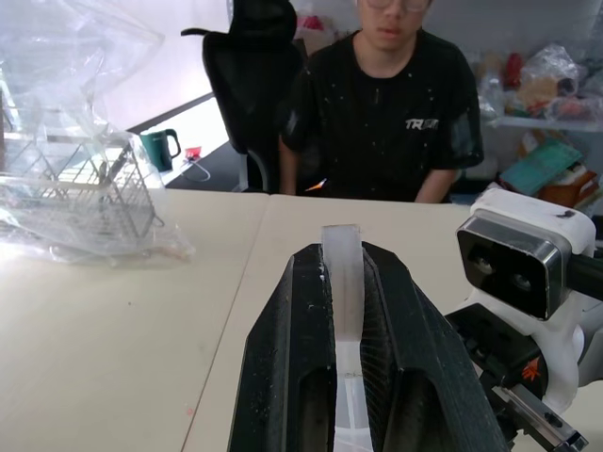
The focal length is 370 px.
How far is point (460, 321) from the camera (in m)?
0.175
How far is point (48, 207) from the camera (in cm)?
38.4
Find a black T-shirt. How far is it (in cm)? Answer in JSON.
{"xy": [382, 131], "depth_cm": 89.0}
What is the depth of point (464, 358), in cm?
6.3
